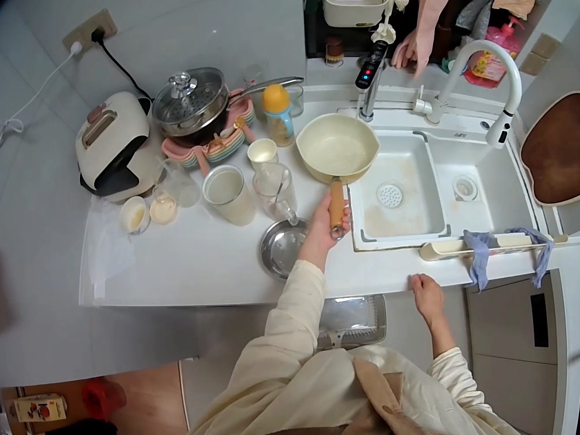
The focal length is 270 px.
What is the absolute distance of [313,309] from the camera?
42.4 cm

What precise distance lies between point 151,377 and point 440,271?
1.48m

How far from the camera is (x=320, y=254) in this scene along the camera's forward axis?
0.48 m

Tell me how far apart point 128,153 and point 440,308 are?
2.557 feet

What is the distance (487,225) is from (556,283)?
0.33 meters

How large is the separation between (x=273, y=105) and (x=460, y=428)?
657 millimetres

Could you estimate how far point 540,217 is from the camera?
1.872ft

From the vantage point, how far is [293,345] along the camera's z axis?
0.37 meters

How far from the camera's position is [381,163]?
0.80 m

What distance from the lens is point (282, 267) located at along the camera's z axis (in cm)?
60.4

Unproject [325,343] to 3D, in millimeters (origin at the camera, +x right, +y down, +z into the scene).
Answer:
(84, 323, 642)

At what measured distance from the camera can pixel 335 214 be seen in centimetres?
52.2

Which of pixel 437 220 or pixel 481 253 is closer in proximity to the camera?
pixel 481 253

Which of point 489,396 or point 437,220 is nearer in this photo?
point 437,220

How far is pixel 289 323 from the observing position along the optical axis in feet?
1.29

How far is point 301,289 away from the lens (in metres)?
0.43

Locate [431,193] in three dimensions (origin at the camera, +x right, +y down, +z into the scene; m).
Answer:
(0.423, -0.083, 0.746)

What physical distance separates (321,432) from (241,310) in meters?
1.32

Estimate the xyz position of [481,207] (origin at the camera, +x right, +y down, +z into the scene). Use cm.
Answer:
(68.8, -5.9, 81.3)

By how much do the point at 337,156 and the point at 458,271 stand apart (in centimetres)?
42.5

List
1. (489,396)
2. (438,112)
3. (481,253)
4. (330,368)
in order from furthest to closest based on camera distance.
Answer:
(489,396)
(438,112)
(481,253)
(330,368)

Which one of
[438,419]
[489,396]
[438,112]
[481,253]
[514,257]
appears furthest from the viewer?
[489,396]
